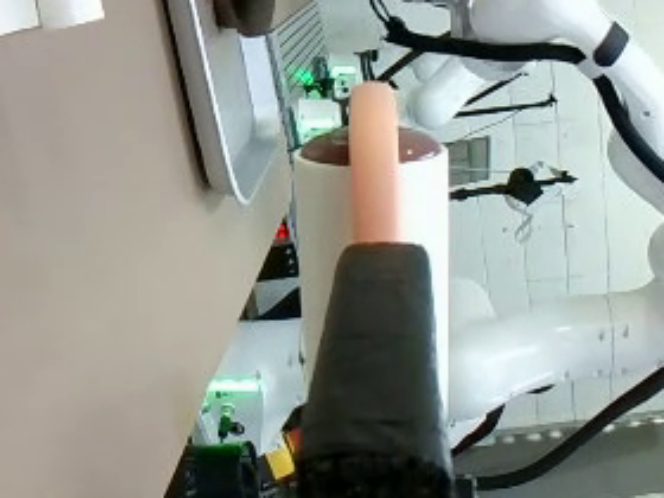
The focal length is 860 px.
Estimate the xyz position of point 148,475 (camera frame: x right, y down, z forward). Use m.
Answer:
(-0.124, 0.153, 0.560)

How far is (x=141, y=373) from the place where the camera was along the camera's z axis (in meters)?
0.570

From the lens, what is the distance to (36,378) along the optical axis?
42.6cm

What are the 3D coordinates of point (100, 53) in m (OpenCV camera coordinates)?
(-0.157, -0.134, 0.563)

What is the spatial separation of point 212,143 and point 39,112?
11.10 inches

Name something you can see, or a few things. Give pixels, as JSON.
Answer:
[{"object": "lint roller", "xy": [373, 195]}]

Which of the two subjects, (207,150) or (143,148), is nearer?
(143,148)

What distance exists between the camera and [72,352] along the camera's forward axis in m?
0.472

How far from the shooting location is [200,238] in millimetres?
737

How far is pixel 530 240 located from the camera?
3804 millimetres

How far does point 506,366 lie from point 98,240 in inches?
20.59

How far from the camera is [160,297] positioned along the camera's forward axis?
2.055 ft

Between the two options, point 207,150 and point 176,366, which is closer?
point 176,366

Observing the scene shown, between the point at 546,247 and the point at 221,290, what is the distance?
3234 mm

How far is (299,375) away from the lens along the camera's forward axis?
3.519 ft

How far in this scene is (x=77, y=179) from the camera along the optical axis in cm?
50.7

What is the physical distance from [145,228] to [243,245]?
0.877ft
